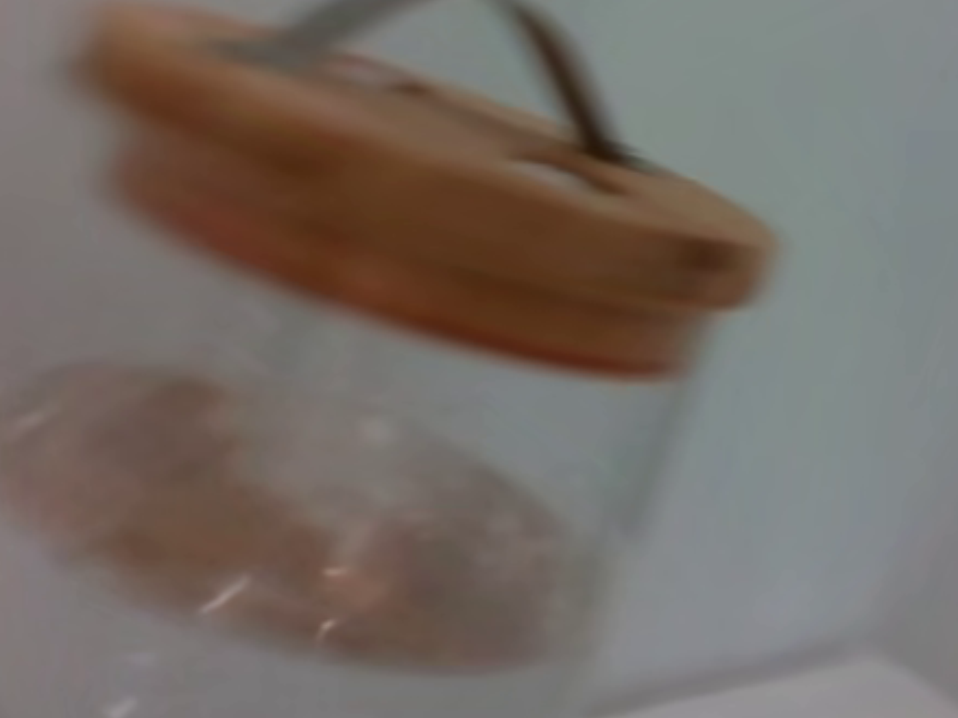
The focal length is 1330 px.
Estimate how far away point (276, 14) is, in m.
0.417
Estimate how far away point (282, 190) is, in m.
0.223
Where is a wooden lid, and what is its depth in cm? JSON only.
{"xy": [411, 199], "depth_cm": 21.8}
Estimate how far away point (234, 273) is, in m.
0.235
